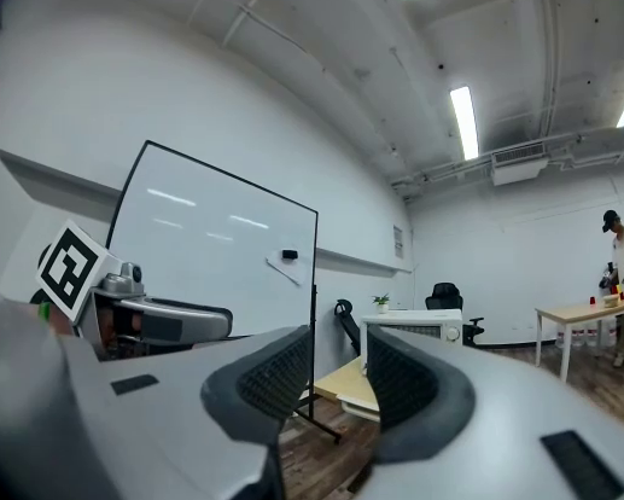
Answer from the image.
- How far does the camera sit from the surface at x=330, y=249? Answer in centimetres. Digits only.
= 167
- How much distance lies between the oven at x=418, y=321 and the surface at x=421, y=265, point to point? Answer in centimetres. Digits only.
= 305
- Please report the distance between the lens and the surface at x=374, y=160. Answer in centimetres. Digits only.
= 248
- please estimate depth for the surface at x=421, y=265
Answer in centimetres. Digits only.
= 312
